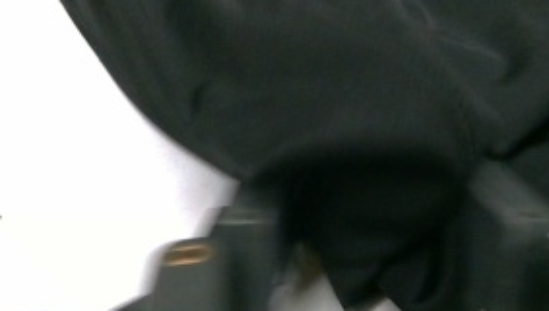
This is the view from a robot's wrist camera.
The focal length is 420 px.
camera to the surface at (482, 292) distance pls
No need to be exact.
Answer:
roughly 7 cm
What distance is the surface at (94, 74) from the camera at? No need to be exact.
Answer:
roughly 14 cm
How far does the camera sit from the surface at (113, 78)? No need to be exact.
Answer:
roughly 13 cm
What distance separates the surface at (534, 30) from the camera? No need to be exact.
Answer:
roughly 11 cm
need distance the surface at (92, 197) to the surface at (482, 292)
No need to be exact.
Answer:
roughly 10 cm
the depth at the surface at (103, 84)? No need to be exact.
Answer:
roughly 13 cm
